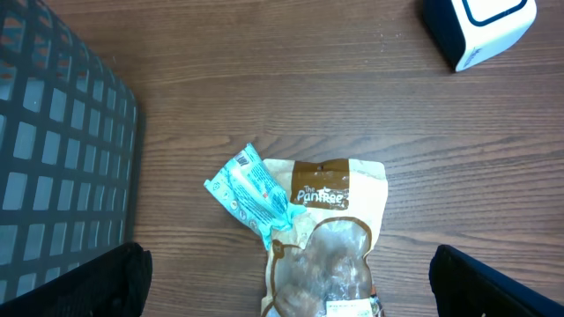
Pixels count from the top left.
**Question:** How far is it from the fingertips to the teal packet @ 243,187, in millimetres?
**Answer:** 243

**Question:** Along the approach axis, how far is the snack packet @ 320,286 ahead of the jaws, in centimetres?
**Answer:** 14.6

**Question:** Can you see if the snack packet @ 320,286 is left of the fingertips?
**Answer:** No.

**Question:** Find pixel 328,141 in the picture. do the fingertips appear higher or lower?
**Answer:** Lower.

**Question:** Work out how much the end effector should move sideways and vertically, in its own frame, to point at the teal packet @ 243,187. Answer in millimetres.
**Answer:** 45 left and 105 down

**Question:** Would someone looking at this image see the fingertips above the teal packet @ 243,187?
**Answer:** No.

